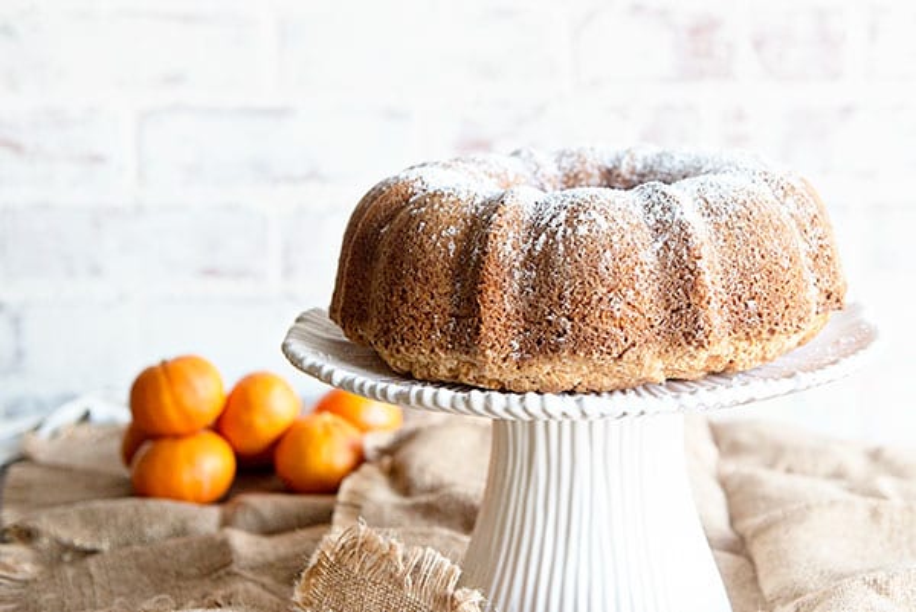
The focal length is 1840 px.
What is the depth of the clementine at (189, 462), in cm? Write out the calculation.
Edge pixels: (128, 468), (236, 468)
Actual size ≈ 7.2 cm
Apparent size = 236 − 128 = 108 px
Distance from the camera = focal length × actual size ÷ apparent size = 1840 × 7.2 ÷ 108 = 122.7 cm
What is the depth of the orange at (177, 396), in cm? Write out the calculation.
Edge pixels: (129, 396), (226, 396)
Actual size ≈ 6.5 cm
Apparent size = 226 − 129 = 97 px
Distance from the camera = focal length × actual size ÷ apparent size = 1840 × 6.5 ÷ 97 = 123.3 cm
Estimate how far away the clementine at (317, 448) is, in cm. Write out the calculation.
Edge pixels: (273, 452), (363, 452)
Actual size ≈ 6.0 cm
Apparent size = 363 − 273 = 90 px
Distance from the camera = focal length × actual size ÷ apparent size = 1840 × 6.0 ÷ 90 = 122.7 cm
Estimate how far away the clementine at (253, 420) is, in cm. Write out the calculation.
Edge pixels: (288, 381), (231, 447)
Actual size ≈ 5.9 cm
Apparent size = √((288 − 231)² + (447 − 381)²) = 87 px
Distance from the camera = focal length × actual size ÷ apparent size = 1840 × 5.9 ÷ 87 = 124.8 cm
